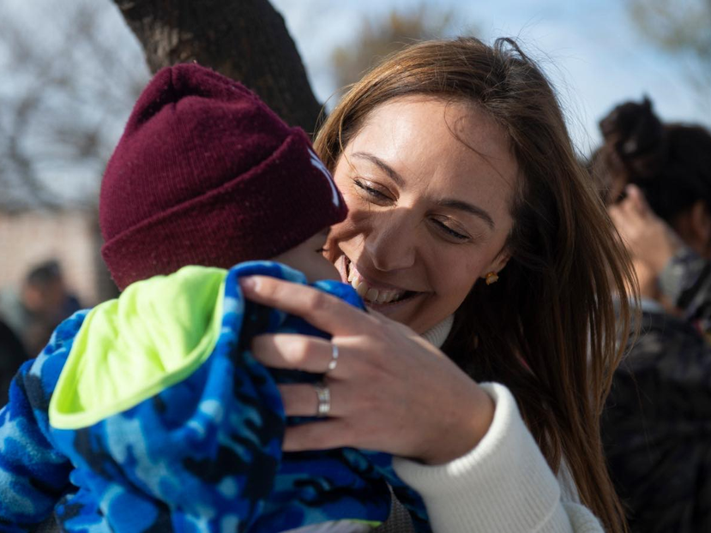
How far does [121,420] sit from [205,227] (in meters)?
0.38

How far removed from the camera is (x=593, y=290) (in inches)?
91.0

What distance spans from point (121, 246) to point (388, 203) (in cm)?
73

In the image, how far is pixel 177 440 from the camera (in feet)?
3.77

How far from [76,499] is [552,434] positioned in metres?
1.21

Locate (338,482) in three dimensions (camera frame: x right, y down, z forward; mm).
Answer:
(-29, 369, 1384)

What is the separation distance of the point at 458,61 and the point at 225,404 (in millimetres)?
1377

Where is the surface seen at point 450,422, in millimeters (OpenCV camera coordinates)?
(163, 266, 1391)

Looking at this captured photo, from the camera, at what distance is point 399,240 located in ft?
6.34

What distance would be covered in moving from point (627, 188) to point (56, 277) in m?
6.81

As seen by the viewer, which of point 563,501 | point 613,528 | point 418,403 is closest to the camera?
point 418,403

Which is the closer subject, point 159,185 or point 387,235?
point 159,185

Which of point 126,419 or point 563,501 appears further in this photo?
point 563,501

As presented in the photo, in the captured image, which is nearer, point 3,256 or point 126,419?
point 126,419

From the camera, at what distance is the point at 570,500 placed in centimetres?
190

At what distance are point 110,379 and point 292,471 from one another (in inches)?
13.0

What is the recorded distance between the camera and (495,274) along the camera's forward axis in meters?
2.30

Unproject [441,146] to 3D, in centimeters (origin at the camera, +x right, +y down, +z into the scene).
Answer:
(21, -29, 195)

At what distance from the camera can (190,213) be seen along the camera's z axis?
1396mm

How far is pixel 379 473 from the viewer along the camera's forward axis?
4.81 feet

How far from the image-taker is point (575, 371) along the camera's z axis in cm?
225

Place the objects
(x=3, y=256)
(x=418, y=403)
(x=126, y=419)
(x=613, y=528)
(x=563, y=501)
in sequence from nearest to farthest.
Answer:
(x=126, y=419)
(x=418, y=403)
(x=563, y=501)
(x=613, y=528)
(x=3, y=256)

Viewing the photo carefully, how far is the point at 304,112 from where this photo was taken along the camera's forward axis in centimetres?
250
